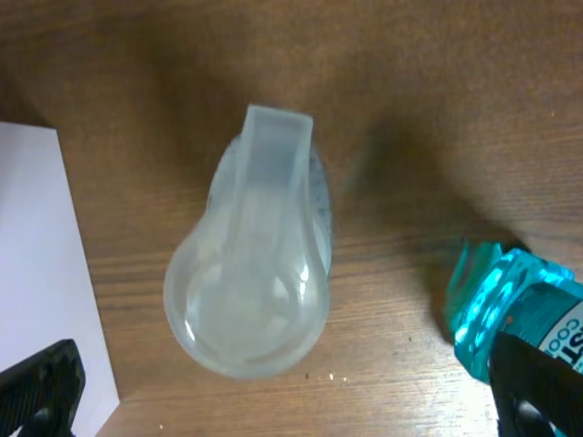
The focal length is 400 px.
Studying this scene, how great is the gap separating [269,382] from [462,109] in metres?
0.21

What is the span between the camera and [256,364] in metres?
0.12

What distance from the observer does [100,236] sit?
24.9 cm

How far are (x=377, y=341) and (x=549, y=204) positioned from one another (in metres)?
0.13

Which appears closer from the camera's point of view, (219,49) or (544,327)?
(544,327)

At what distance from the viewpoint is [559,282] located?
20.1cm

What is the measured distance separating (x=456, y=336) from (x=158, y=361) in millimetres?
192

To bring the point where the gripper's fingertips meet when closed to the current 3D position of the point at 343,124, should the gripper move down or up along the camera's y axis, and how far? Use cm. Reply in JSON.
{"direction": "up", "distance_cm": 9.0}

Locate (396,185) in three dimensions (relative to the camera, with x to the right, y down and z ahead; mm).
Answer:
(63, -20, 240)

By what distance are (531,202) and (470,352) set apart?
96 millimetres

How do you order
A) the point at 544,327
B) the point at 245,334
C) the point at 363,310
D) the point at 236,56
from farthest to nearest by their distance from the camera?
the point at 363,310
the point at 236,56
the point at 544,327
the point at 245,334

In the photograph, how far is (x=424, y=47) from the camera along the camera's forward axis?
9.00 inches

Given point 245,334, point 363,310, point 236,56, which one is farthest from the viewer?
point 363,310

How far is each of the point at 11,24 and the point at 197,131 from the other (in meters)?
0.13

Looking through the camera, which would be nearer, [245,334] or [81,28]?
[245,334]

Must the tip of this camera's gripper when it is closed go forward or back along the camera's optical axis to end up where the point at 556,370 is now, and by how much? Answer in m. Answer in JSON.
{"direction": "back", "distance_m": 0.017}

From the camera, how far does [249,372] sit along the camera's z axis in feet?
0.38

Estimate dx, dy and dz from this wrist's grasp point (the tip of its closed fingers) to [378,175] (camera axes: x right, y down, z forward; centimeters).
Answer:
(5.7, -6.0, 14.5)

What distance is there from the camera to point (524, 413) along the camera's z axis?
0.08m

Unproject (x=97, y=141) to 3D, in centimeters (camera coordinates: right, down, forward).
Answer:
(-12.2, -4.8, 24.1)

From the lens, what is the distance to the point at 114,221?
0.812 ft

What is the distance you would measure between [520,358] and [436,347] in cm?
18.2

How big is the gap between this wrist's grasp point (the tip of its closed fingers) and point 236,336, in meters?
0.02

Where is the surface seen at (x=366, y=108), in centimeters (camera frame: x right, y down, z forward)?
(4.4, -6.5, 23.4)

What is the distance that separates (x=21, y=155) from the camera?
0.20 metres

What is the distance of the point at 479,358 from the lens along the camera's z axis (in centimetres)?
21.9

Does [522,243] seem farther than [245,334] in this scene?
Yes
